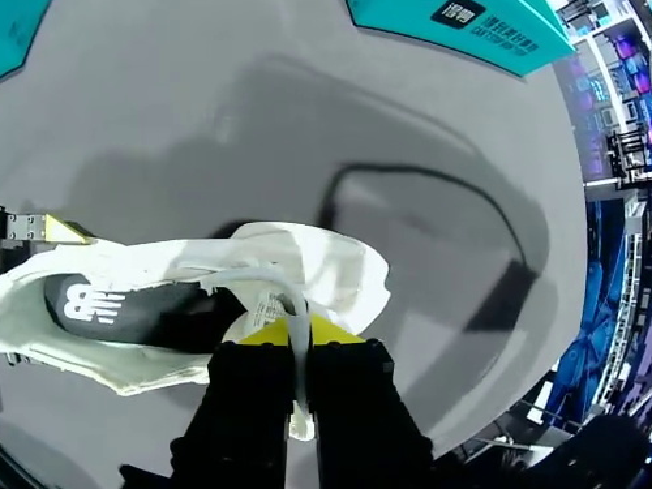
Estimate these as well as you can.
Along the camera's viewing axis, the point at 510,179 is 0.325m out.
Taking depth into account, the point at 237,228 and the point at 510,179 are 0.363m apart.
A straight line from the point at 493,249 to the point at 459,4 would be 0.298m long.
Along the camera's viewing axis, the point at 459,4 is 0.188m out.
As the crow flies, the point at 76,110 to the point at 374,331 is 0.364m.
